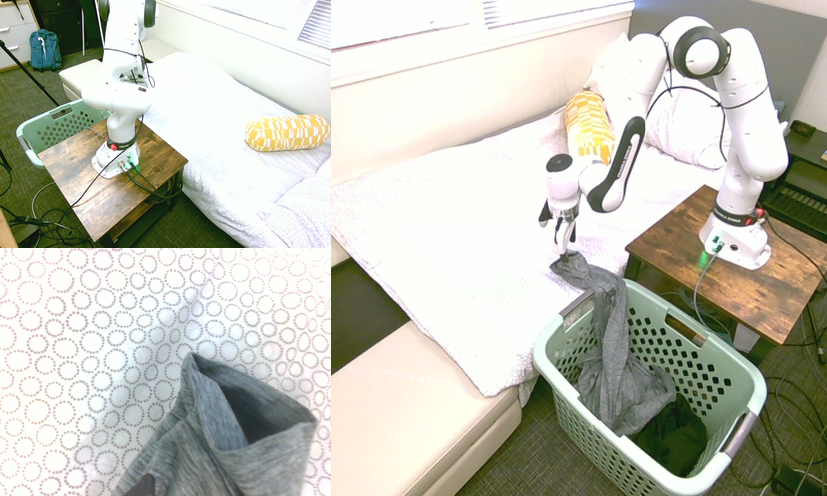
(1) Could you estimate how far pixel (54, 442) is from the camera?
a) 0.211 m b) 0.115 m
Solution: a)
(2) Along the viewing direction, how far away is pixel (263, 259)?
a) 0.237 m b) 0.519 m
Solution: a)
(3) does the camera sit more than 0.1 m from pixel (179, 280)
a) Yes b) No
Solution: a)
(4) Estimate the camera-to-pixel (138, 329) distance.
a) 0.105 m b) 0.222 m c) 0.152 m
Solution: b)
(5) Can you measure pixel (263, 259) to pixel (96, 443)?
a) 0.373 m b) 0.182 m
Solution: b)
